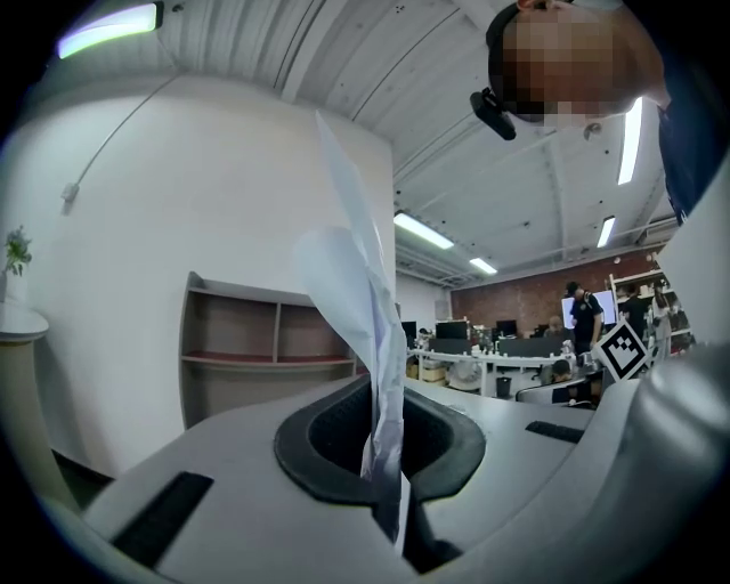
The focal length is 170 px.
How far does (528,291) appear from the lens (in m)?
3.97

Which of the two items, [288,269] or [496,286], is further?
[496,286]

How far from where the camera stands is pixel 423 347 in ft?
11.32

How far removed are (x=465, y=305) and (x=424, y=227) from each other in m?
4.32

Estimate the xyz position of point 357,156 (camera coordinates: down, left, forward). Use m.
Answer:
(-0.995, 0.084, 1.068)

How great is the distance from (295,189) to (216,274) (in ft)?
1.84

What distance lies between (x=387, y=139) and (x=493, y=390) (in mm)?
3911

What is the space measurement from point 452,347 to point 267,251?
3.03 m

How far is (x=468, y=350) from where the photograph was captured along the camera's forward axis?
8.206 feet

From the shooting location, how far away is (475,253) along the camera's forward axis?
3777mm

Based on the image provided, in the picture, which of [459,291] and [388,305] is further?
[459,291]

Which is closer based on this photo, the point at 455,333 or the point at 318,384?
the point at 318,384

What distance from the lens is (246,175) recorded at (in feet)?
2.07

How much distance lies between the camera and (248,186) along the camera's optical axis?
0.63 m

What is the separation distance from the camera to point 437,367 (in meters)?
3.13

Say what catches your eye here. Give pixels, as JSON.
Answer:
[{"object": "sheet", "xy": [350, 269]}]

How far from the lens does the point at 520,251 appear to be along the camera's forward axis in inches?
131.43

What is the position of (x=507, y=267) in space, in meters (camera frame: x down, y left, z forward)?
(-0.766, -4.236, 4.434)
